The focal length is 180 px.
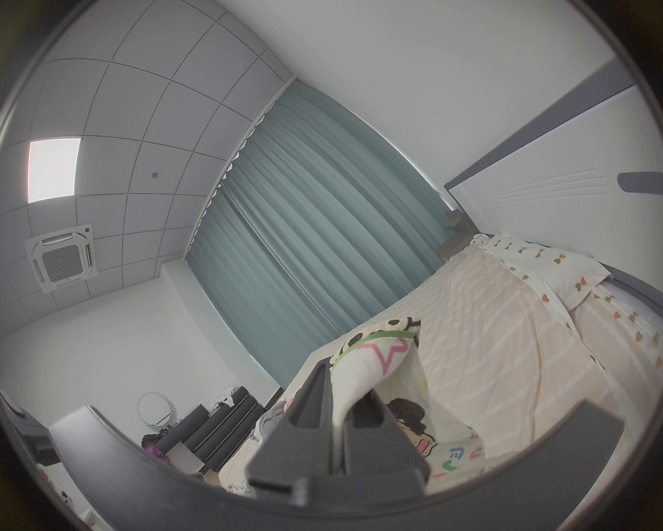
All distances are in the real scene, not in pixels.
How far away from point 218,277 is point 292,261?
144.5 centimetres

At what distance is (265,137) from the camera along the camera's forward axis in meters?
1.789

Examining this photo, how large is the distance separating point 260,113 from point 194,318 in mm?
3037

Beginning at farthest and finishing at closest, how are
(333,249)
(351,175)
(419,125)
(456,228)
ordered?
(333,249)
(351,175)
(456,228)
(419,125)

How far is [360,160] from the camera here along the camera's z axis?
154.1 cm

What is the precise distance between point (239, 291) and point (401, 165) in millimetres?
2565

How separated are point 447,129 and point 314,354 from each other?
79.94 inches

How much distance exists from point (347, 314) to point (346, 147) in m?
1.727

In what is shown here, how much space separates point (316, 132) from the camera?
1591 millimetres

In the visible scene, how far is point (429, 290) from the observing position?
42.92 inches

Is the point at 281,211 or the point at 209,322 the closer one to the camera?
the point at 281,211

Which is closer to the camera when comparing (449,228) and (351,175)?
(449,228)

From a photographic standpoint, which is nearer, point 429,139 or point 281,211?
point 429,139

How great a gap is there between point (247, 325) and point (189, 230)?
1.811 metres

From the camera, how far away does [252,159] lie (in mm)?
1905

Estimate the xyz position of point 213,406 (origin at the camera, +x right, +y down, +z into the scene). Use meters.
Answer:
(-1.712, 2.054, 1.886)

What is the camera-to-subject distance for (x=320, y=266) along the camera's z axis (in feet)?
6.290

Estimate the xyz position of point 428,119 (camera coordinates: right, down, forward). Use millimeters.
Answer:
(465, -698, 636)

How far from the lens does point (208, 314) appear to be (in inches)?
99.79

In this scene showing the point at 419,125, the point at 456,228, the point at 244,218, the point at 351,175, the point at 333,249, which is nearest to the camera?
the point at 419,125

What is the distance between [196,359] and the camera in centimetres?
218.3

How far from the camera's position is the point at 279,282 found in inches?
83.83

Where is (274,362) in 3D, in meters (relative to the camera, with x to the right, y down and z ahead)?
(-0.891, 1.511, 2.511)
